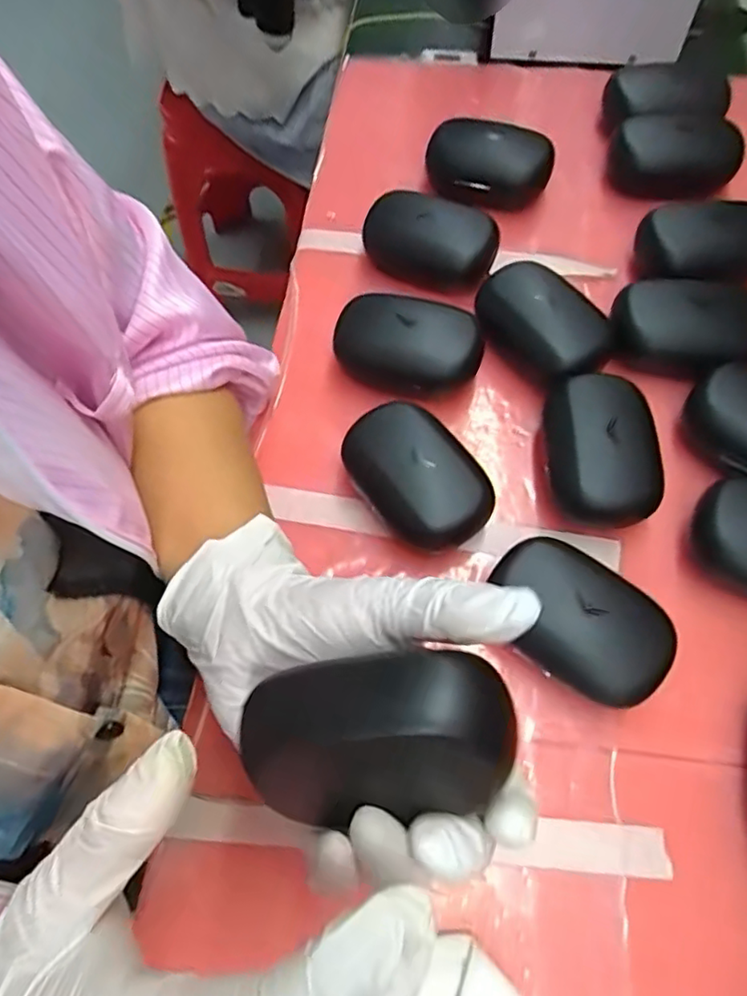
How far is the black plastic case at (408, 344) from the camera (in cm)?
35.8
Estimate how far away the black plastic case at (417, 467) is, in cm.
32.0
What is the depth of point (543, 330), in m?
0.344
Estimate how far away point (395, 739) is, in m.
0.166
